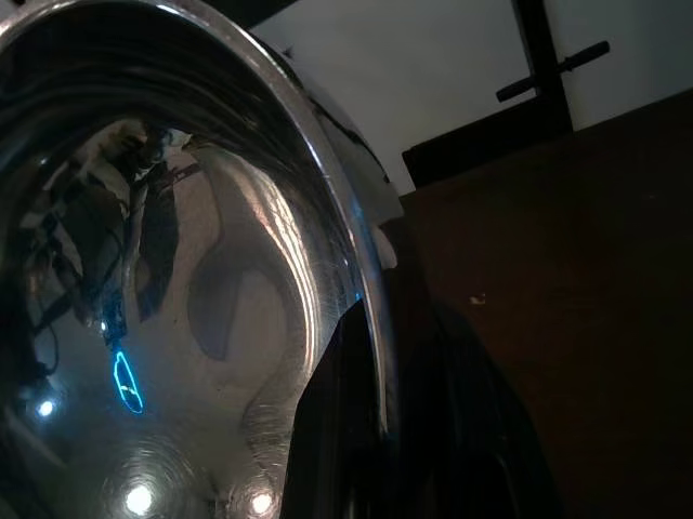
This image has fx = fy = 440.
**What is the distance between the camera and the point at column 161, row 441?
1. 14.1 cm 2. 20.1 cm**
1

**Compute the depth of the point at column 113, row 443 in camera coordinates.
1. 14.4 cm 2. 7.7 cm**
1

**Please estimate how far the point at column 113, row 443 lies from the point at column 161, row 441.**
1.8 cm

